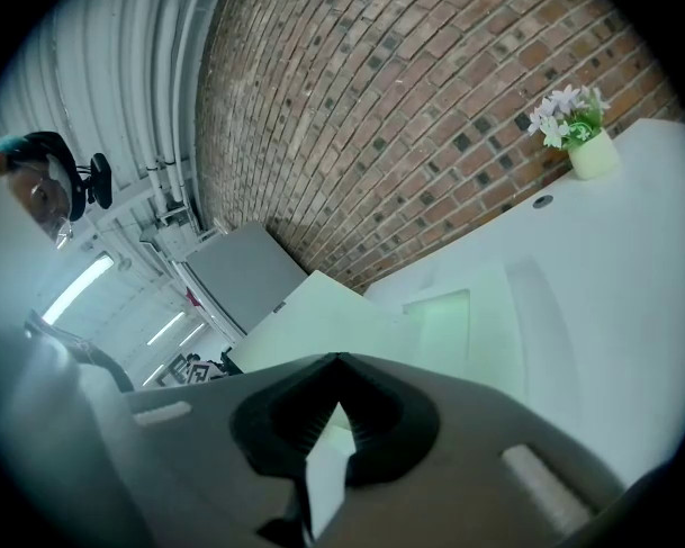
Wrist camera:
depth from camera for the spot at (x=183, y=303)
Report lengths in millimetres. About 3128 mm from the camera.
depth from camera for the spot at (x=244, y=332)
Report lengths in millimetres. About 727 mm from the camera.
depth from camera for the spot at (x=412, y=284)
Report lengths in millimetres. About 534 mm from the camera.
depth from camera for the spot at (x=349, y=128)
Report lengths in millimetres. About 469 mm from the camera.
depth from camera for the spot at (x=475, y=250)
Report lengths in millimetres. About 381 mm from the camera.
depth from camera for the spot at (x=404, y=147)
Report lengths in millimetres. About 433 mm from the camera.
